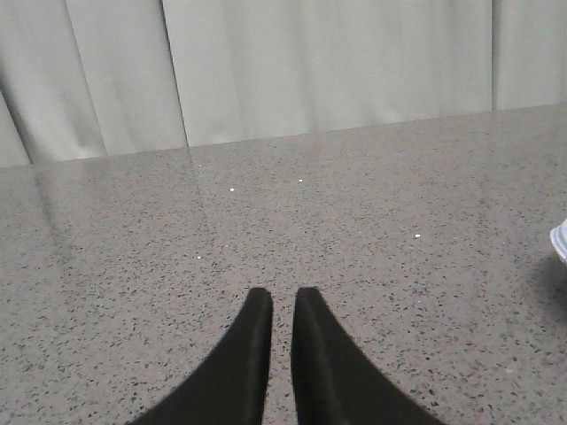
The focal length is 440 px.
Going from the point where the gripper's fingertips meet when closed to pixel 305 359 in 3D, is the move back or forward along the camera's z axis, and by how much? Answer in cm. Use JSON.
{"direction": "back", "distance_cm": 2.8}

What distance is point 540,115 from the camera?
1.851ft

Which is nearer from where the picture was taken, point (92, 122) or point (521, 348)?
point (521, 348)

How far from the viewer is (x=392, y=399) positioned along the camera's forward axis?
6.8 centimetres

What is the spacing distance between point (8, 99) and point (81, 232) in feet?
1.106

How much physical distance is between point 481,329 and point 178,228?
0.834ft

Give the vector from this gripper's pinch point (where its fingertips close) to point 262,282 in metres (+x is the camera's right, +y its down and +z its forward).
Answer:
(-0.014, 0.026, 0.177)

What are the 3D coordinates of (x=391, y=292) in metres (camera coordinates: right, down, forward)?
(0.065, 0.060, 0.267)

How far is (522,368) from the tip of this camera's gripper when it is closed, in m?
0.149

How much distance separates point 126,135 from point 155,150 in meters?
0.044

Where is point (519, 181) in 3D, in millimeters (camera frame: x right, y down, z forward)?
(208, -11, 389)

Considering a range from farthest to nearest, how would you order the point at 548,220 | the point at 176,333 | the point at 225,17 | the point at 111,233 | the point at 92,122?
the point at 92,122
the point at 225,17
the point at 111,233
the point at 548,220
the point at 176,333

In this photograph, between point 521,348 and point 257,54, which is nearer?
point 521,348

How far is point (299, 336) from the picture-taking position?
3.79 inches

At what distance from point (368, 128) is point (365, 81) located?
0.067m

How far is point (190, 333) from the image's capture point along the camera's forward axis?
25.5cm

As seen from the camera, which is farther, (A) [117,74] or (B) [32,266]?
(A) [117,74]

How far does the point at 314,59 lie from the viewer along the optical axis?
1.989 feet

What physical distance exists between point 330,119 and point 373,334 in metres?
0.441

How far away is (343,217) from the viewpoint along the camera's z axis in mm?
367

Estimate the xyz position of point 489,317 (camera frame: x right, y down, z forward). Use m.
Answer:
(0.111, 0.066, 0.237)

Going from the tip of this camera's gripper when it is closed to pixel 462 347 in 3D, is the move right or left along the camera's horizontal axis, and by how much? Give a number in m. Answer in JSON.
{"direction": "right", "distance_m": 0.089}

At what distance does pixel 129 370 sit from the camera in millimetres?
234

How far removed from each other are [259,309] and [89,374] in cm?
18.2

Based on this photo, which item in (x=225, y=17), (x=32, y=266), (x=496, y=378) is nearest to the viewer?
(x=496, y=378)

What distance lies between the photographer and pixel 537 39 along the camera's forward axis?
0.578 meters

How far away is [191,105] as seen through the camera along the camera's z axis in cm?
60.4
